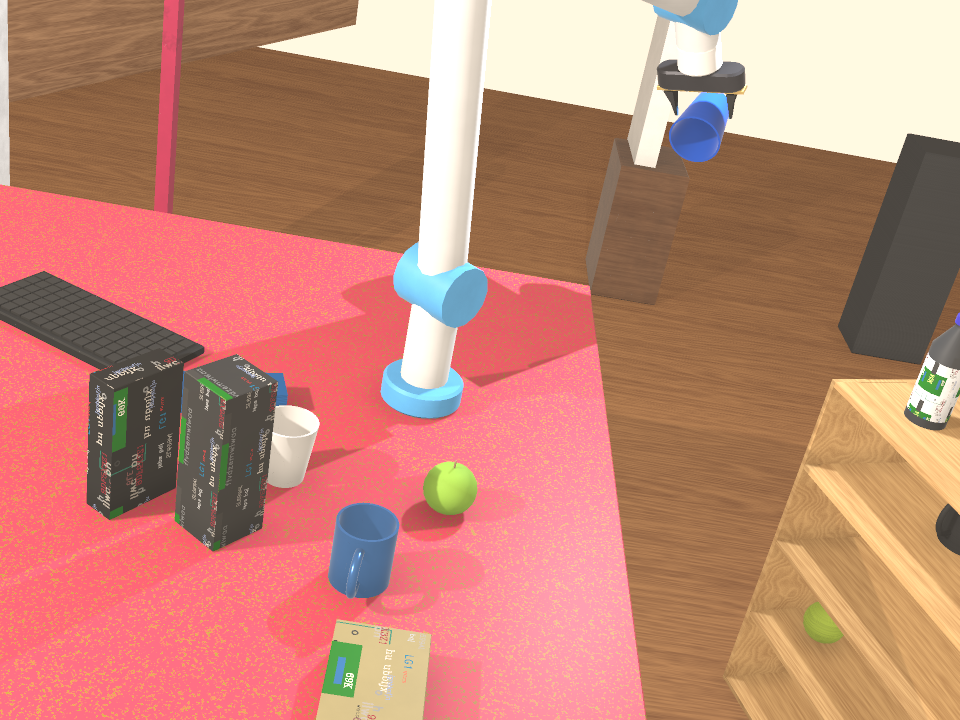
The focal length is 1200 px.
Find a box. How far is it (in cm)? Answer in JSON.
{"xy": [224, 450], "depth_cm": 123.0}
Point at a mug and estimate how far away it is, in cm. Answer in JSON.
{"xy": [362, 557], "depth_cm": 122.6}
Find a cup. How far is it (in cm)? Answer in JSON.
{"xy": [291, 448], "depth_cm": 137.6}
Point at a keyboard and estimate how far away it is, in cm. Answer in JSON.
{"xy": [86, 323], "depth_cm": 162.8}
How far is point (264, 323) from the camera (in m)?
1.751
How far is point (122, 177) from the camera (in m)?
3.989
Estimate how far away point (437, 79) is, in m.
1.380
